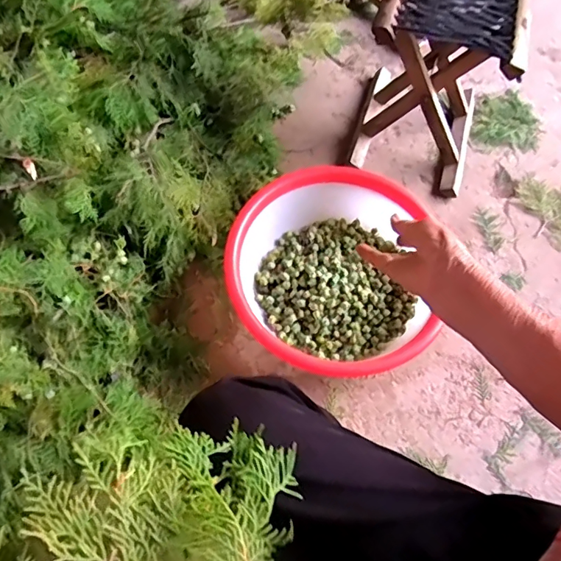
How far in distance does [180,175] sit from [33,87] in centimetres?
27.5

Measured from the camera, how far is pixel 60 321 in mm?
702

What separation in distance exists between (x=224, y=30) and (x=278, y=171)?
0.405 meters

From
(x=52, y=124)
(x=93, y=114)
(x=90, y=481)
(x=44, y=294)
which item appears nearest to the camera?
(x=90, y=481)

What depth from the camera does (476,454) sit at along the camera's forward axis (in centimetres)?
78.6

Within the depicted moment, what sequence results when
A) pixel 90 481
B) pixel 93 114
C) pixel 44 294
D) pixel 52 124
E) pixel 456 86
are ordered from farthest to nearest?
pixel 456 86 → pixel 93 114 → pixel 52 124 → pixel 44 294 → pixel 90 481

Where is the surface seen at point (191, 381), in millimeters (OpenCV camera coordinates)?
(-146, 167, 833)

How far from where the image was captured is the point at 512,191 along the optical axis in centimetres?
103.0

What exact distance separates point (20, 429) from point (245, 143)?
2.125 feet

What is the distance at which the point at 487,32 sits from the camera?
0.765 m

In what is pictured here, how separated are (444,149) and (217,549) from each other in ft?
3.104

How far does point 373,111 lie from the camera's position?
3.601 feet

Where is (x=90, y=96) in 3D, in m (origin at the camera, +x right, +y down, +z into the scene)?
(-0.342, -0.333, 0.908)

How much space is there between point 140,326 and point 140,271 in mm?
94

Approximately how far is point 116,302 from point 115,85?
0.395 meters

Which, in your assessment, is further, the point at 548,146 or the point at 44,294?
the point at 548,146

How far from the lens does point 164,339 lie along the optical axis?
822mm

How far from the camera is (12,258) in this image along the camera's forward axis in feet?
2.423

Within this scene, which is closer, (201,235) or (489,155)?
(201,235)

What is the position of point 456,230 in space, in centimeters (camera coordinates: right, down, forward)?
(35.7, -10.1, 99.6)

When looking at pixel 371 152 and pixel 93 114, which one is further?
pixel 371 152

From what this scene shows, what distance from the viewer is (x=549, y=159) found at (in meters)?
1.055

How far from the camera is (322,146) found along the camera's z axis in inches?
42.32
